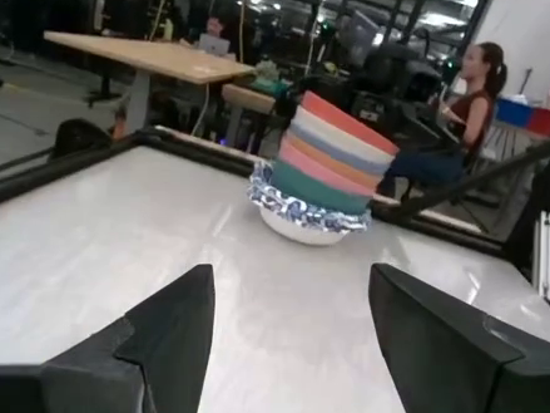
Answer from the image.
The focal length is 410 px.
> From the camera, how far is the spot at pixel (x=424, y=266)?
63.1 centimetres
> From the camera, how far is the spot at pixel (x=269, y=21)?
335.6 centimetres
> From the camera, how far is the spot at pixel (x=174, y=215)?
54.4 centimetres
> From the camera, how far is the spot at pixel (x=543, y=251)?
69.1 centimetres
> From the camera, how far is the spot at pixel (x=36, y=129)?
292.6 centimetres
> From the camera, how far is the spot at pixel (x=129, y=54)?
180.5 centimetres
